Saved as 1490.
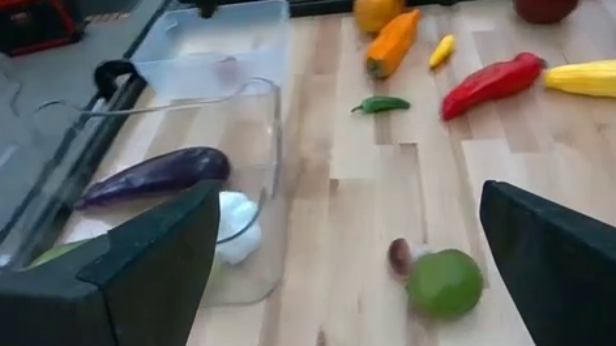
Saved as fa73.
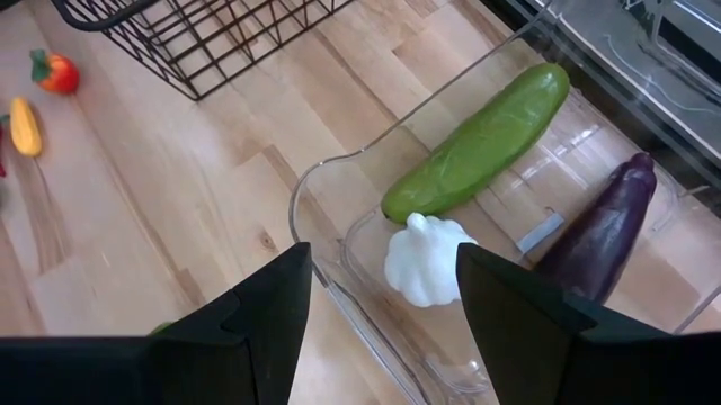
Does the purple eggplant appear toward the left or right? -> Right.
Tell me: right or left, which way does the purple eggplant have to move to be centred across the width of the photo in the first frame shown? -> Right.
